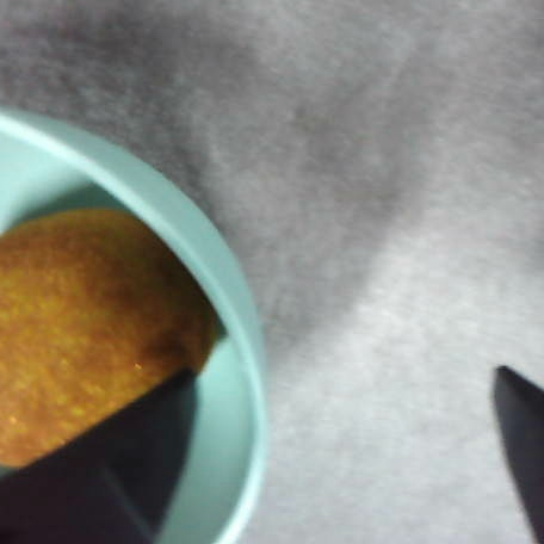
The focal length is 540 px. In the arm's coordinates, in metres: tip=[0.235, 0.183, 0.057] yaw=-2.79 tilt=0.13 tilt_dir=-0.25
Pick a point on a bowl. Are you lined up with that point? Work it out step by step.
Bowl: pixel (25, 165)
Going straight down, the gripper lands at: (359, 321)
Error right in the picture ≈ -0.078 m
Error up in the picture ≈ 0.046 m
Picture right, in the arm's axes = (cos(yaw), sin(yaw)) = (cos(-2.79), sin(-2.79)) = (-0.939, -0.344)
Picture up, in the arm's axes = (-sin(yaw), cos(yaw)) = (0.344, -0.939)
Move = error right × picture right + error up × picture up = -0.078 × (-0.939, -0.344) + 0.046 × (0.344, -0.939) = (0.089, -0.016) m
New position = tip + move = (0.235, 0.183) + (0.089, -0.016) = (0.324, 0.167) m
Length of the move = √(0.089² + (-0.016)²) = 0.090 m
Lined up (within 0.02 m)? 0.090 ≥ 0.02, so no
